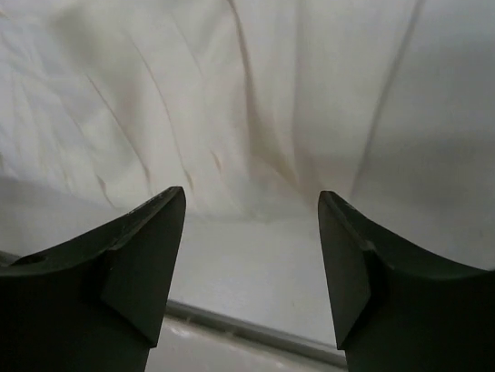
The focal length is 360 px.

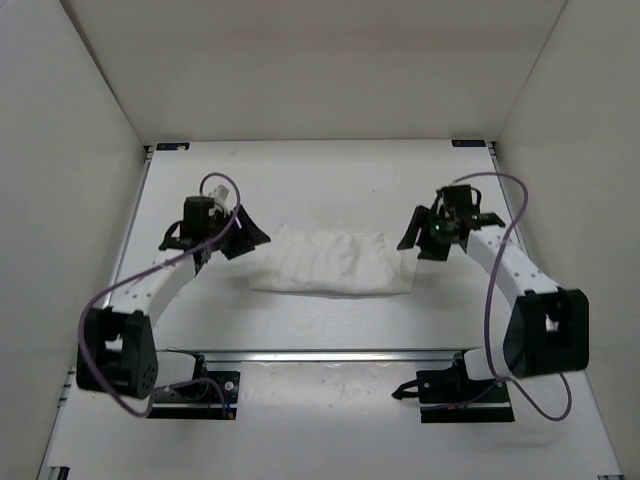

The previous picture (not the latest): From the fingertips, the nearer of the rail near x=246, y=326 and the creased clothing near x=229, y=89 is the creased clothing.
